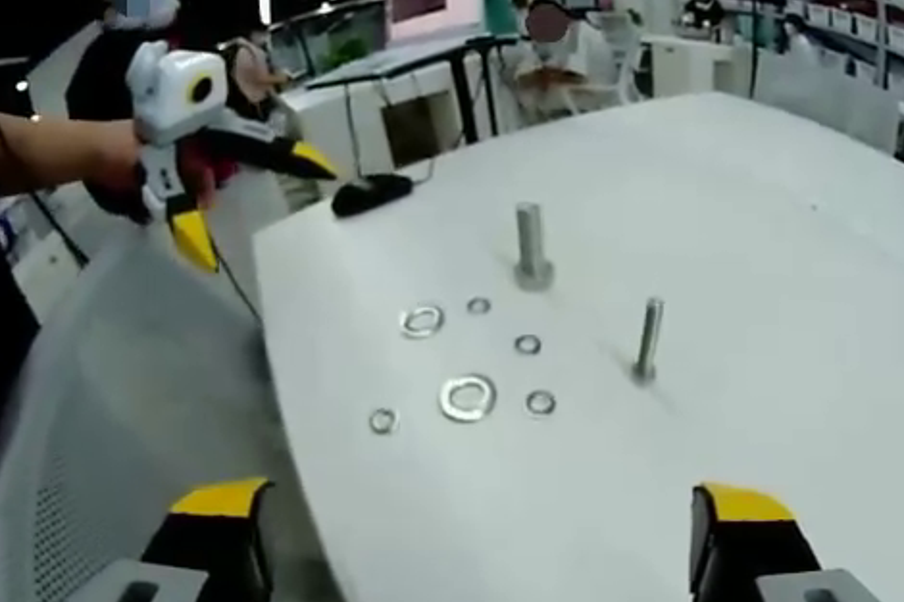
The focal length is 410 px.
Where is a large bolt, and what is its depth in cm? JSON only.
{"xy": [533, 274], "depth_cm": 31.3}
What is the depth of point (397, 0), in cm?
78.3
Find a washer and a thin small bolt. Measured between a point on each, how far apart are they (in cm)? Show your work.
Washer: at (470, 395), depth ~ 25.0 cm
Thin small bolt: at (645, 370), depth ~ 22.7 cm
Difference in the image plane ~ 10.6 cm
Depth difference = 25.0 - 22.7 = 2.3 cm
Straight-line distance = sqrt(difference in the image plane**2 + depth difference**2) = sqrt(10.6**2 + 2.3**2) = 10.8 cm
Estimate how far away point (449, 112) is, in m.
1.95
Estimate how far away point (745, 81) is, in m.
2.24
